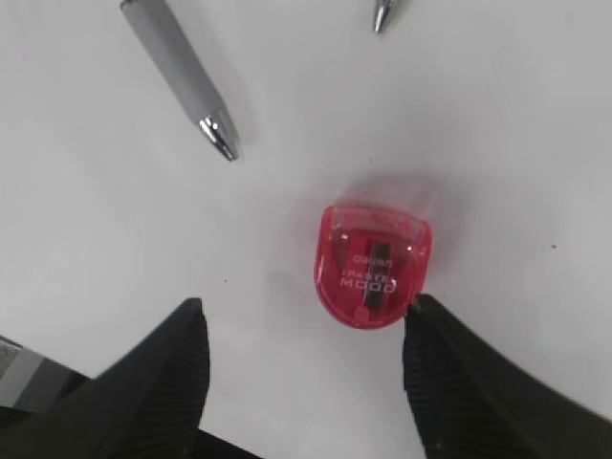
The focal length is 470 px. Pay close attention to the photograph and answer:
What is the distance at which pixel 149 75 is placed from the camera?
15.8 centimetres

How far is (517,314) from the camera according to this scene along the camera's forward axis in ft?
0.570

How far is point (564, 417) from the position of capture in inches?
2.70

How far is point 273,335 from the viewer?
0.617ft

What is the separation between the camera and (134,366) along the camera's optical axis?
8.4 centimetres

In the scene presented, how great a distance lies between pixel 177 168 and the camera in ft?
0.553

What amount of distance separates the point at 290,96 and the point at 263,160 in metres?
0.024

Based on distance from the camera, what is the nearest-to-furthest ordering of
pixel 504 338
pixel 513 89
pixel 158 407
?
pixel 158 407, pixel 513 89, pixel 504 338

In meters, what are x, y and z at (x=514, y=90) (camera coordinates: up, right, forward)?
(0.038, 0.065, 0.148)

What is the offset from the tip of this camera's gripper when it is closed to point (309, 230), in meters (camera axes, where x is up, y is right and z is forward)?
(0.018, 0.002, 0.050)

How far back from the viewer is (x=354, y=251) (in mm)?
154

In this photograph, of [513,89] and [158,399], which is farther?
[513,89]

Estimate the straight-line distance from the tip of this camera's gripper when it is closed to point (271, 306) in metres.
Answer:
0.065

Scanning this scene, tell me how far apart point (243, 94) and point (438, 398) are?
11.0cm

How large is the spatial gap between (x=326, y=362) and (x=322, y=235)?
6.3 centimetres

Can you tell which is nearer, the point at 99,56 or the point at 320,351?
the point at 99,56

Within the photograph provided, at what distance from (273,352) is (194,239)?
5.6cm

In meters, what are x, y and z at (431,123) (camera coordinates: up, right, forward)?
(0.029, 0.041, 0.154)

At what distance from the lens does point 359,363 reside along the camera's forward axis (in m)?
0.189

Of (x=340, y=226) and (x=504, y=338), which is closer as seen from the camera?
(x=340, y=226)

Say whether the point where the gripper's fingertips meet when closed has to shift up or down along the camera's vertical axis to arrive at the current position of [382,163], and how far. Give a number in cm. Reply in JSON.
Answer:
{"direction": "up", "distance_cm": 4.2}

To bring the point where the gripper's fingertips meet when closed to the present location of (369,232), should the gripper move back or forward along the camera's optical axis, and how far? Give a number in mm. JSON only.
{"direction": "forward", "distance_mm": 33}

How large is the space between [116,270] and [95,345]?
0.039m

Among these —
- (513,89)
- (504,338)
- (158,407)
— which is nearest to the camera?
(158,407)

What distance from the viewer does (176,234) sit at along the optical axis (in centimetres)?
17.8

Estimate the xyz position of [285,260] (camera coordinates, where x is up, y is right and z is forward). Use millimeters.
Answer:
(-18, -9, 176)
